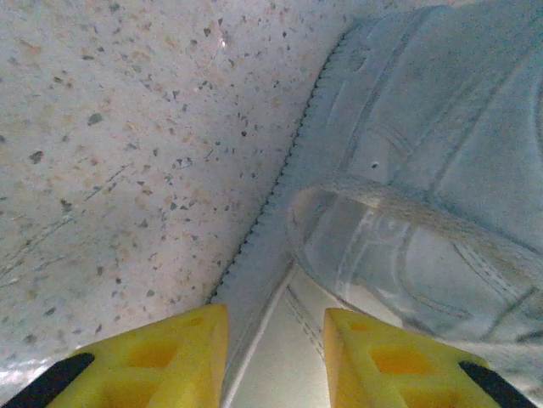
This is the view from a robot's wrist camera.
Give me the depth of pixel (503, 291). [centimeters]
8.9 centimeters.
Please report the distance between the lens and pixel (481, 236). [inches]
Pixel (481, 236) sits about 3.5 inches away.
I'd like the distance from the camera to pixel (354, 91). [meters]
Its depth is about 0.135 meters.
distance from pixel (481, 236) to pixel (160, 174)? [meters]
~0.100 meters
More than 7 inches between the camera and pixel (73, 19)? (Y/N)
N
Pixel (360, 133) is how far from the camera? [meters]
It's roughly 0.123 meters from the lens.
